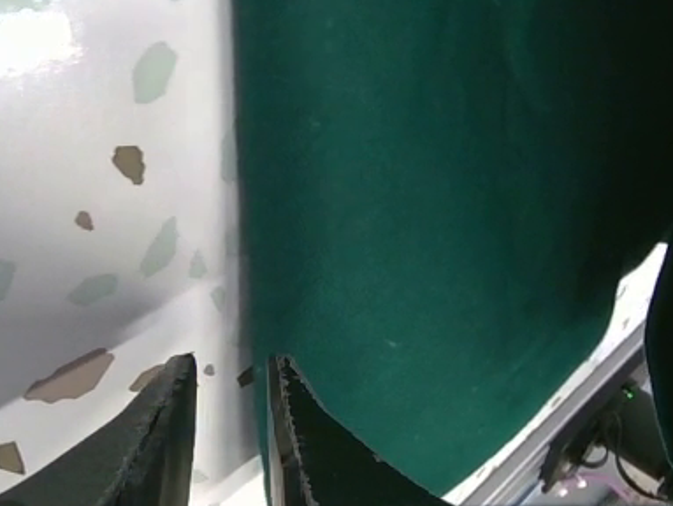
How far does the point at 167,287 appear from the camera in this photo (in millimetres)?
155

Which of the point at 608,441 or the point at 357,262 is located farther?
the point at 608,441

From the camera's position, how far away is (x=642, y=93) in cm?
28.3

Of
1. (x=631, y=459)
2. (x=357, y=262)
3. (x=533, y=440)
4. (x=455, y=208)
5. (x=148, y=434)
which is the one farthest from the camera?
(x=631, y=459)

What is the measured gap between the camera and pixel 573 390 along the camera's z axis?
0.538 meters

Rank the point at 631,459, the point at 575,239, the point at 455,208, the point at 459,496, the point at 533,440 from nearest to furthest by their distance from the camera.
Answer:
1. the point at 455,208
2. the point at 575,239
3. the point at 459,496
4. the point at 533,440
5. the point at 631,459

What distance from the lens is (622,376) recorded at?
0.631 m

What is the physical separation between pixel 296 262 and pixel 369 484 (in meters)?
0.109

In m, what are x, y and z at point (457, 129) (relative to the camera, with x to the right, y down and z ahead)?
(0.037, -0.038, 0.215)

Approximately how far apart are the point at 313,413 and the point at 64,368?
65 mm

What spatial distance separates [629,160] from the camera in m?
0.300

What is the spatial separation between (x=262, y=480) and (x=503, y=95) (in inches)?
5.94

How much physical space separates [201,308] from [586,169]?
0.180 meters

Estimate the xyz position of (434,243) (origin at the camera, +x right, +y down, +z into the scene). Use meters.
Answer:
(0.032, -0.003, 0.235)

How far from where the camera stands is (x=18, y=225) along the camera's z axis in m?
0.118

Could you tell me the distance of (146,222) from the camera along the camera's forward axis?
14.0cm

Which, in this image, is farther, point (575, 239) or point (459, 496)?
point (459, 496)

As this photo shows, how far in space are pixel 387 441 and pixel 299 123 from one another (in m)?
0.160

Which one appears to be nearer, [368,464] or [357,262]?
[368,464]

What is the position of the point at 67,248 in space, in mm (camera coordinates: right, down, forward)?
(-52, -1, 129)

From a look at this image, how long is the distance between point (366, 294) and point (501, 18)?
93 millimetres

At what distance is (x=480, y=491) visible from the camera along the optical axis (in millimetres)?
481

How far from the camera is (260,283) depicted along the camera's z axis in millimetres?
179
